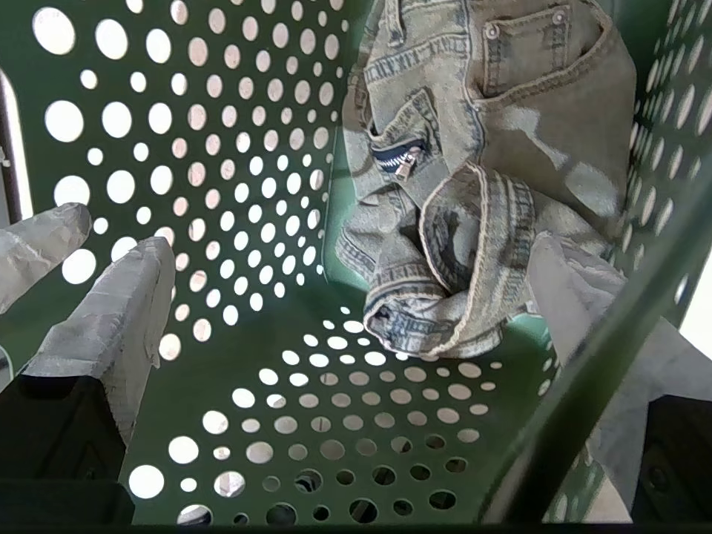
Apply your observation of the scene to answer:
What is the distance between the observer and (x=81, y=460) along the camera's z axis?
2.68 inches

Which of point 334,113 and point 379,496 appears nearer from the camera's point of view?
point 379,496

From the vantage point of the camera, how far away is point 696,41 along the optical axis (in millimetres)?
207

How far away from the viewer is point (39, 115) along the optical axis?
0.214m

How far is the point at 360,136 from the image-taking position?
409 millimetres

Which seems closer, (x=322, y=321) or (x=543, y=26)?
(x=543, y=26)

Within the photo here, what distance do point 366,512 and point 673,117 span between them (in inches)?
10.12

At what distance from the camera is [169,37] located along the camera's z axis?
265mm

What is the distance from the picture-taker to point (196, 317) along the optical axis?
1.143ft

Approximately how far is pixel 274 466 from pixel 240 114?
0.796 ft

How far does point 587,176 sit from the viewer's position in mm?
281

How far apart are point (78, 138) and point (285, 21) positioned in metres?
0.178

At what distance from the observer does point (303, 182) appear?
418mm

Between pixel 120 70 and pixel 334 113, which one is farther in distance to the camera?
pixel 334 113

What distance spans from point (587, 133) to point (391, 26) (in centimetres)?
13.7

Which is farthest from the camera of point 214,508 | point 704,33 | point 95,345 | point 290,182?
point 290,182

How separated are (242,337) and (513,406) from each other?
0.215 m

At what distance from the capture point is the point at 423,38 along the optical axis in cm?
30.8

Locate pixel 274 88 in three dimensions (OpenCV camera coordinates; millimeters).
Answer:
(-62, -134, 355)

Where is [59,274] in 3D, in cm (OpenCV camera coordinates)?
(-16.2, 0.4, 24.5)

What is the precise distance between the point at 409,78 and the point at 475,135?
0.060m

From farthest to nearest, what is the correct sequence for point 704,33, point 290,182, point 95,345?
point 290,182, point 704,33, point 95,345

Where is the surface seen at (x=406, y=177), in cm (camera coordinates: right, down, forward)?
(3.5, -6.6, 36.0)
